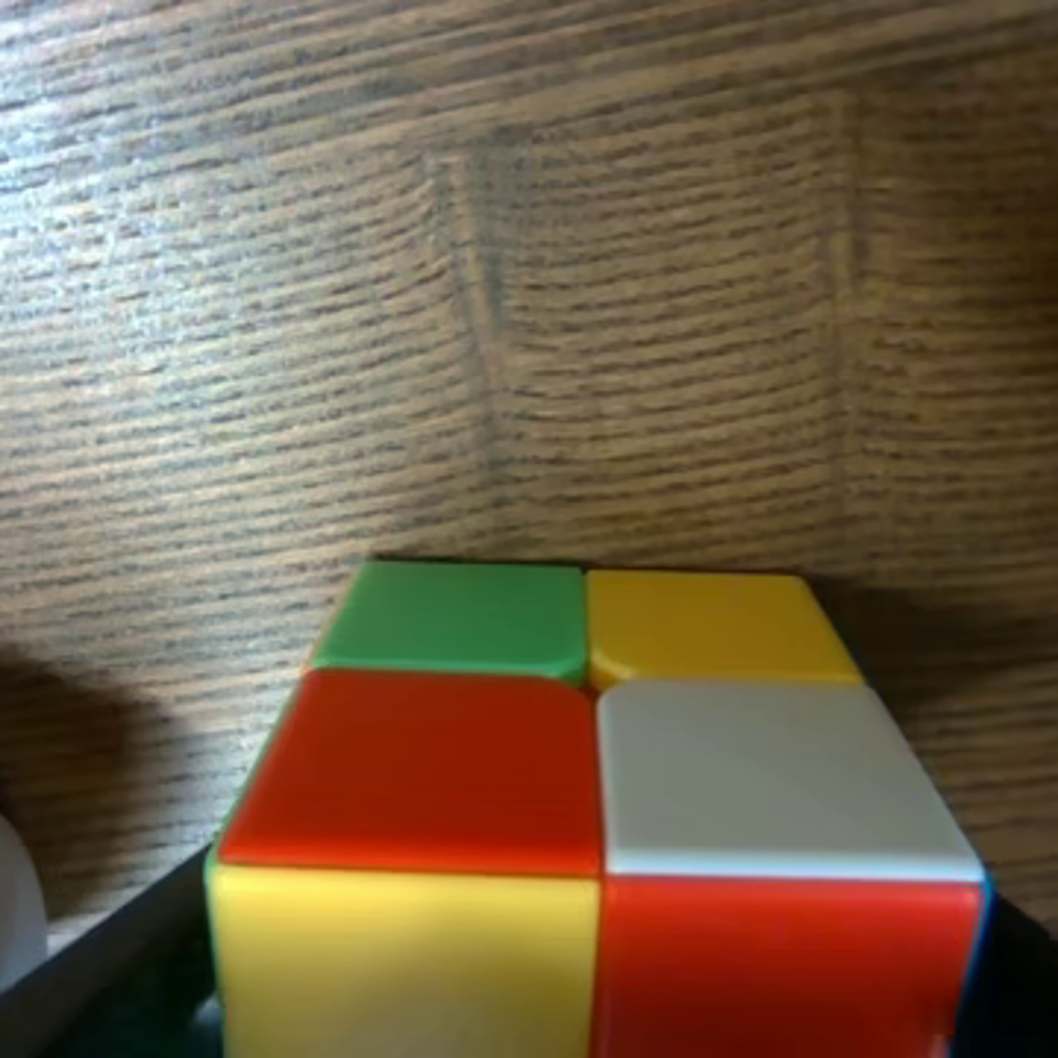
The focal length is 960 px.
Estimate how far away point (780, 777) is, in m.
0.070
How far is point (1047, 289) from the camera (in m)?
0.096
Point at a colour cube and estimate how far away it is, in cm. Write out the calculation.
Position in the image: (595, 847)
Edges: (236, 809), (947, 809)
Size in the image = 947 − 236 = 711 px
Real size ≈ 5.0 cm
Depth = focal length × real size / size in the image = 960 × 5.0 / 711 = 6.8 cm
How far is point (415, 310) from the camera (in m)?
0.097
